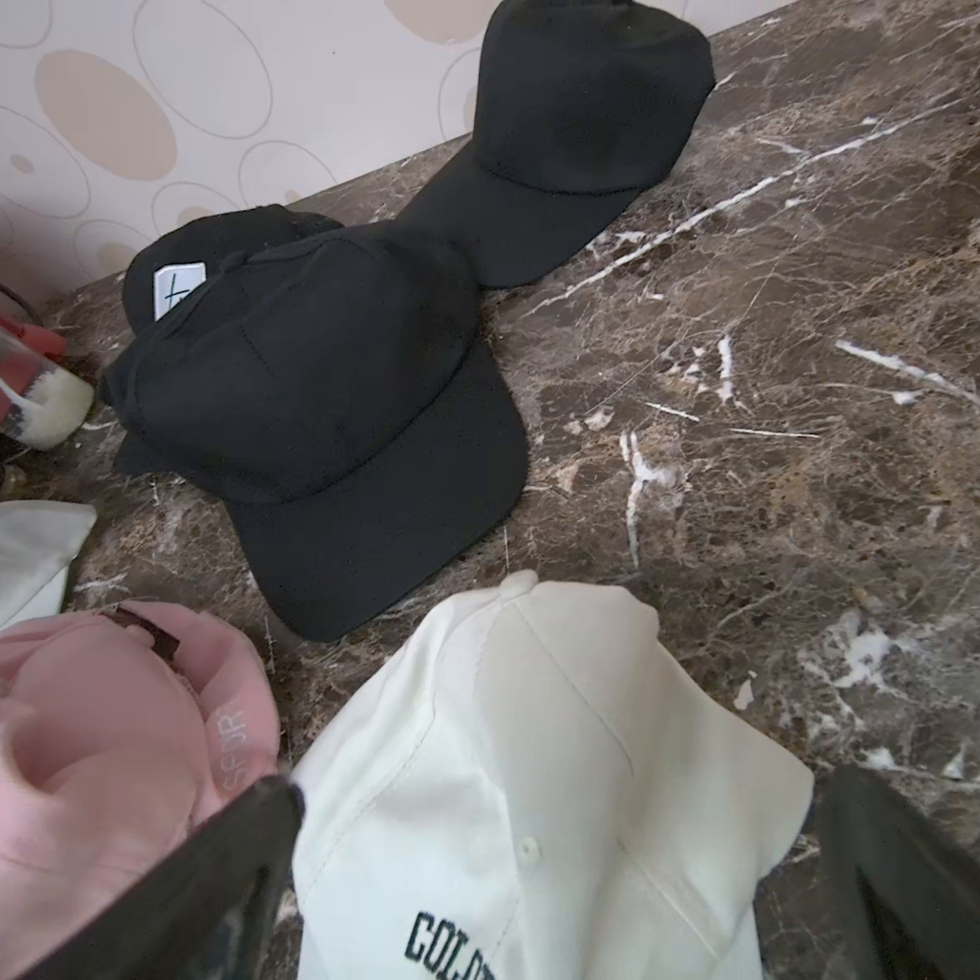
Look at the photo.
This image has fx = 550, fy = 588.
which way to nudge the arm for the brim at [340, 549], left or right left
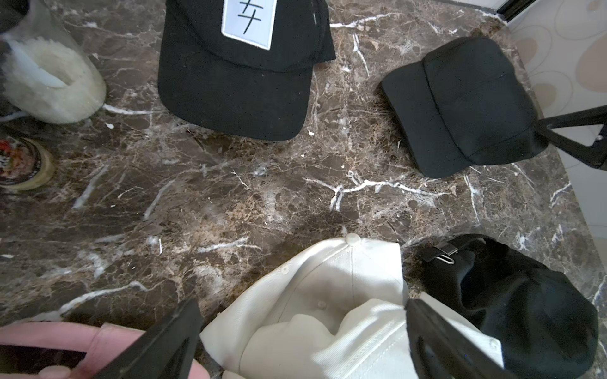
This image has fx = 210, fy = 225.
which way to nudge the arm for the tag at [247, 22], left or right left
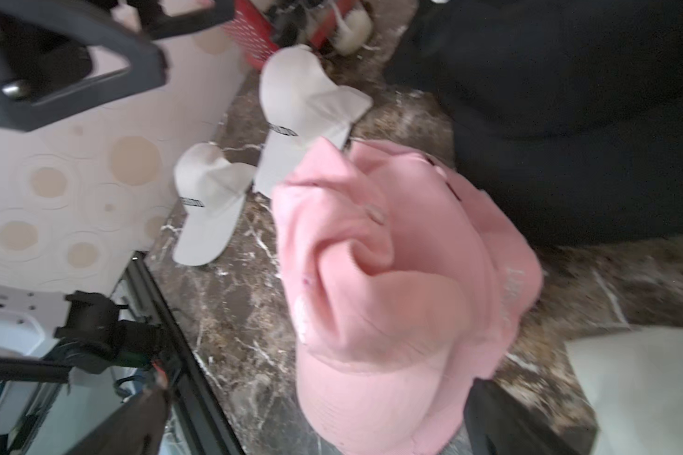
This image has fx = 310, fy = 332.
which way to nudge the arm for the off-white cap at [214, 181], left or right left
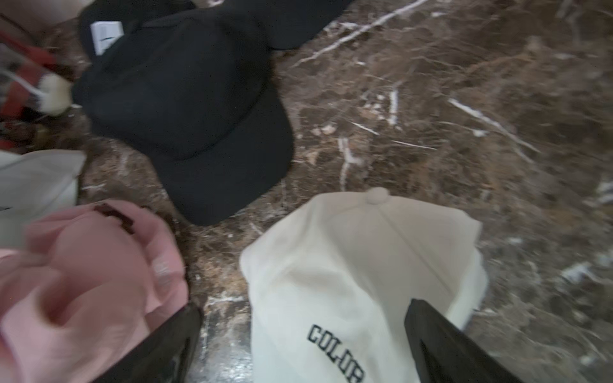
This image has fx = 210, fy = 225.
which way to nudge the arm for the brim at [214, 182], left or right left
